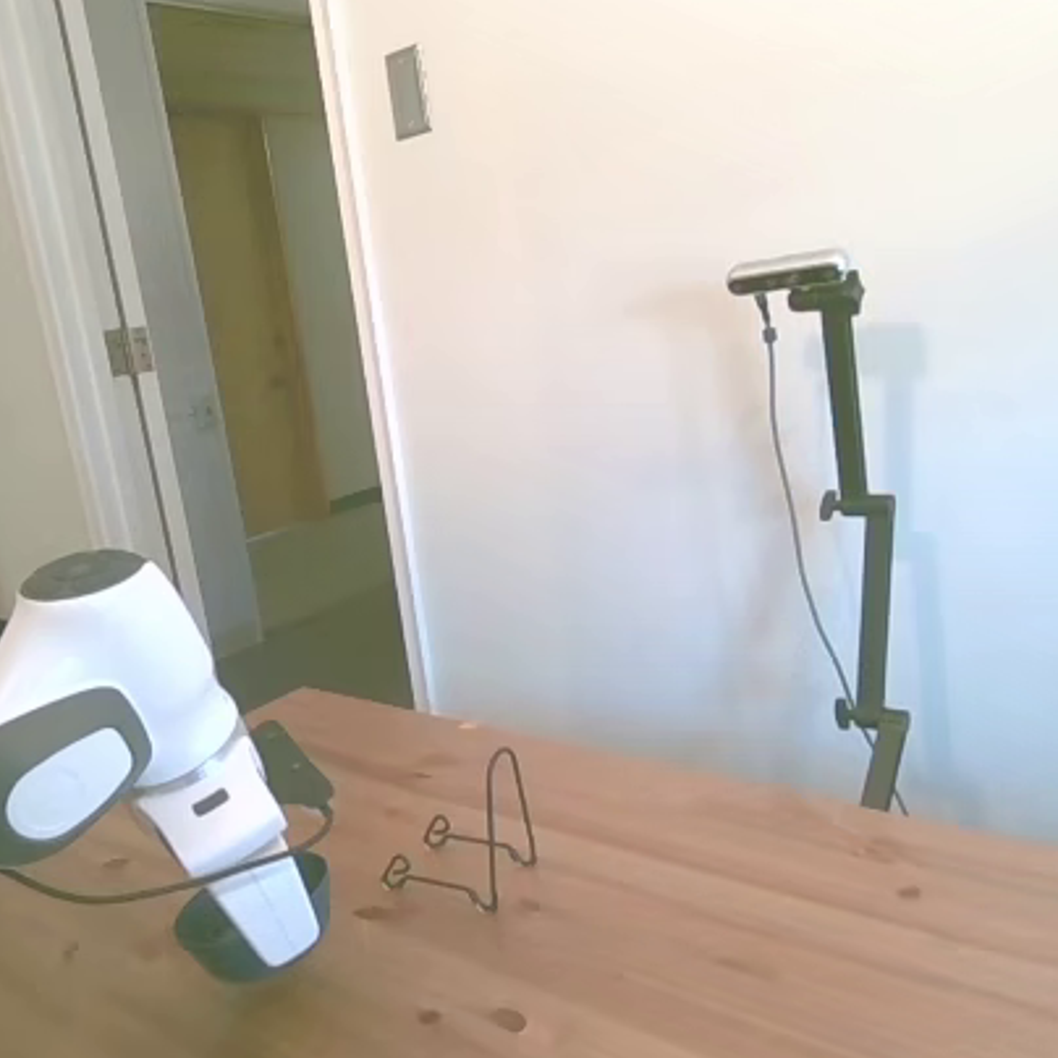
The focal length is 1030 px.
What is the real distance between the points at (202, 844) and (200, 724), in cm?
7.0
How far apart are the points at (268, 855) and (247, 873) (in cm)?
1.6
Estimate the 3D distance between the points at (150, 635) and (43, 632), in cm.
5.6
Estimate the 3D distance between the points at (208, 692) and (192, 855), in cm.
9.4
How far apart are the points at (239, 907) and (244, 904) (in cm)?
0.3
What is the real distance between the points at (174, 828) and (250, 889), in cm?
5.7
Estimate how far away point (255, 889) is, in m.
0.601
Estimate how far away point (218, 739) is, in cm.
62.1
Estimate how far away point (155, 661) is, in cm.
57.9
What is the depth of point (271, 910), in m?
0.607
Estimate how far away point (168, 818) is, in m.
0.606
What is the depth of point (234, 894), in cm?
59.7
